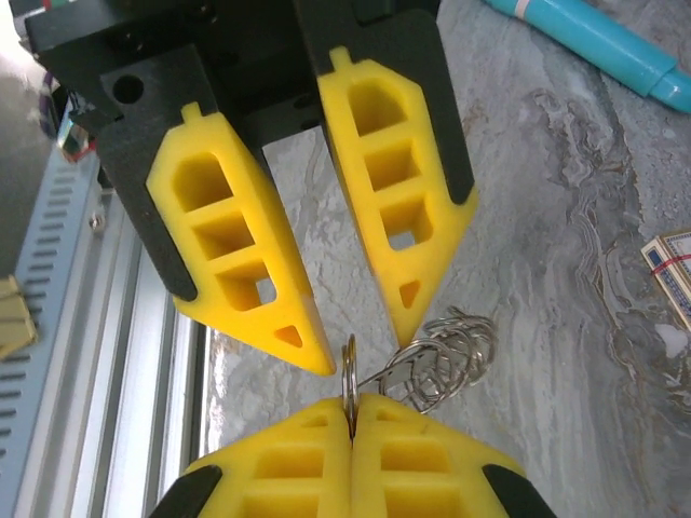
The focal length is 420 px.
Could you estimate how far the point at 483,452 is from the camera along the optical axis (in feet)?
0.218

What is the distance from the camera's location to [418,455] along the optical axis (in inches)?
2.85

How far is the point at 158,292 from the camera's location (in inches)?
11.27

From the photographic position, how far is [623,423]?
0.241 meters

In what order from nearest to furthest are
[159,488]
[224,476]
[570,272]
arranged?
[224,476] → [159,488] → [570,272]

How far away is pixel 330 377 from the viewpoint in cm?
25.7

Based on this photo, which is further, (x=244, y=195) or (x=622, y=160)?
(x=622, y=160)

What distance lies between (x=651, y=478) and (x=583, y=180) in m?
0.202

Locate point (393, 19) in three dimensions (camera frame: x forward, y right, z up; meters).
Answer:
(0.083, 0.009, 0.047)

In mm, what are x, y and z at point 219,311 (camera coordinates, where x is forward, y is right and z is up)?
(91, -27, -11)

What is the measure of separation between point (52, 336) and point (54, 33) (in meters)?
0.252

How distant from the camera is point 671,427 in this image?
0.784ft

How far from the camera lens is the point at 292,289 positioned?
0.091m

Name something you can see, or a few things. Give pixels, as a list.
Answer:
- keyring (349, 380)

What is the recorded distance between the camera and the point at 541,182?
31.9 centimetres

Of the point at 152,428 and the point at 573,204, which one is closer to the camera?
the point at 152,428

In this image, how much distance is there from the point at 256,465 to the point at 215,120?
0.212 feet

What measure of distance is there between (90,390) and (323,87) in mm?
258
